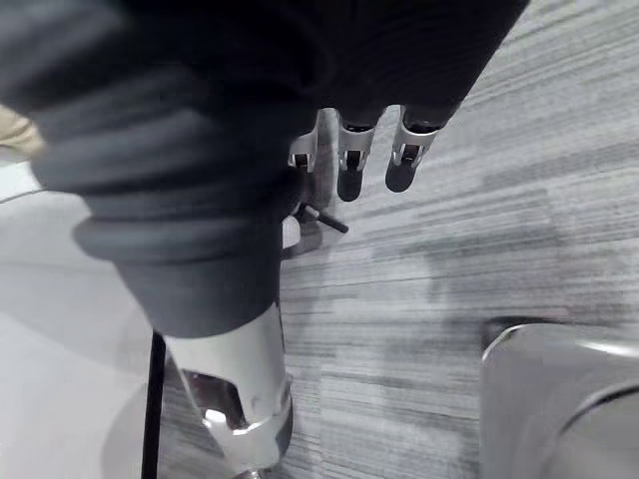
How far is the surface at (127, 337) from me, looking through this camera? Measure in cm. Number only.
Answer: 95
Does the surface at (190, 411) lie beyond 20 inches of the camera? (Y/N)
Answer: Y.
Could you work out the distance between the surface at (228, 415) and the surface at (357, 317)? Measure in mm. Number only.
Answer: 618
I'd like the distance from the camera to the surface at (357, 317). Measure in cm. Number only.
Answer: 66
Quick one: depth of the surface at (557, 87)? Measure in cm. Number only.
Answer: 51
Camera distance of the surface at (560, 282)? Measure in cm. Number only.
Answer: 47
